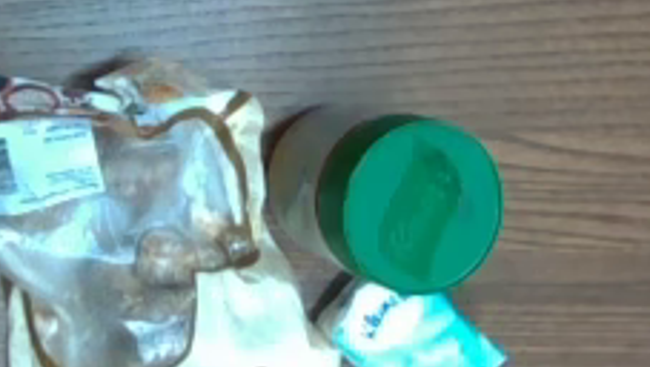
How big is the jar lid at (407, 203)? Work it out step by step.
Real size ~ 6.8 cm
Edges: (319, 203), (499, 203)
Apparent size = 499 - 319 = 180 px
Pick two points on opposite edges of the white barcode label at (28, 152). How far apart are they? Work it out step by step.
Real size ~ 3.3 cm
Edges: (22, 122), (39, 206)
Apparent size = sqrt((39 - 22)**2 + (206 - 122)**2) = 86 px
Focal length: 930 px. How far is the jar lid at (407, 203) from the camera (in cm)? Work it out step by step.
Depth = focal length * real size / apparent size = 930 * 6.8 / 180 = 35.1 cm
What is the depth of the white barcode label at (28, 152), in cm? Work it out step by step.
Depth = focal length * real size / apparent size = 930 * 3.3 / 86 = 35.7 cm
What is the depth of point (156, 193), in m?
0.372
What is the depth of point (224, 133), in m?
0.378
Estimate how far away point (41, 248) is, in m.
0.365
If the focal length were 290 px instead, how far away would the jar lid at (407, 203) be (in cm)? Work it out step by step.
Depth = focal length * real size / apparent size = 290 * 6.8 / 180 = 11.0 cm
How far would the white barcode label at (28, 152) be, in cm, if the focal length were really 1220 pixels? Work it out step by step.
Depth = focal length * real size / apparent size = 1220 * 3.3 / 86 = 46.8 cm
